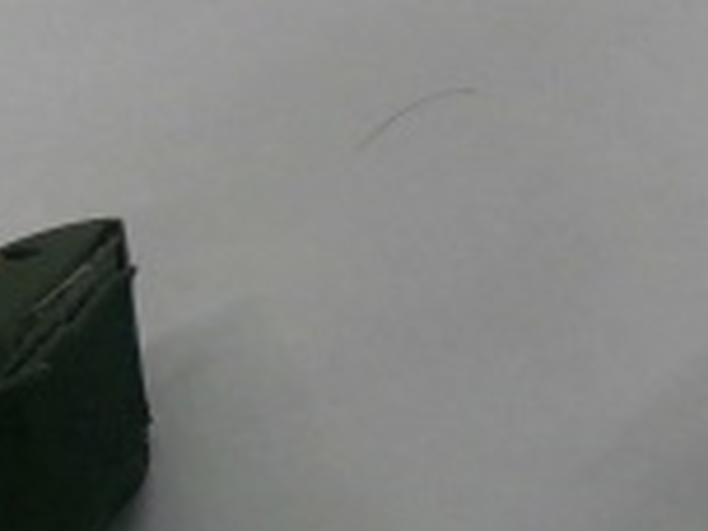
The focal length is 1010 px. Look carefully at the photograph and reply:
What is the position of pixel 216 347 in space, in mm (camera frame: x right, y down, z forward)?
(-14, 9, 110)

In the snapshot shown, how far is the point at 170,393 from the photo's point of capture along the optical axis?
0.108 metres

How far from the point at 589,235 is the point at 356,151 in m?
0.029

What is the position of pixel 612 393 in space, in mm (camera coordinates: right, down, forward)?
(27, 13, 102)

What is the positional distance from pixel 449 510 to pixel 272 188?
4.2 centimetres

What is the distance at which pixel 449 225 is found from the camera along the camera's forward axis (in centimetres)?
11.3

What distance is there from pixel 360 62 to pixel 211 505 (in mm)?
56

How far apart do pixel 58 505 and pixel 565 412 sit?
0.050m

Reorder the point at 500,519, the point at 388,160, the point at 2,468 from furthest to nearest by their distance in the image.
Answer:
the point at 388,160, the point at 500,519, the point at 2,468

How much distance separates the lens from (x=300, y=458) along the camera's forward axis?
0.338 feet

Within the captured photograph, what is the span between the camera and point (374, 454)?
0.335 ft

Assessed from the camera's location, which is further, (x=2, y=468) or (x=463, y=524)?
(x=463, y=524)

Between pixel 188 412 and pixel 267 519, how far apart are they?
1.4 cm

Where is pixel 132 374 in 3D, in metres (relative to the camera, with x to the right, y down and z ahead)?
(-0.019, 0.010, 0.093)

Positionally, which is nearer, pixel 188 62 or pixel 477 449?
pixel 477 449

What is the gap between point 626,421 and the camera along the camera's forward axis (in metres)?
0.101

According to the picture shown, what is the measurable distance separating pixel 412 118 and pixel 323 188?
0.014 meters

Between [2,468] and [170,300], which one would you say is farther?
[170,300]

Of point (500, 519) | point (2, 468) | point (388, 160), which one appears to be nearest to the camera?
point (2, 468)

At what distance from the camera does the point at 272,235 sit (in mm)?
115

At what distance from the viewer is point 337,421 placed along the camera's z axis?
104 millimetres

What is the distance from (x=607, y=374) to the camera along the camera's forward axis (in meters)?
0.103

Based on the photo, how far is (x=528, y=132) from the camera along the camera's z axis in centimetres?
11.8
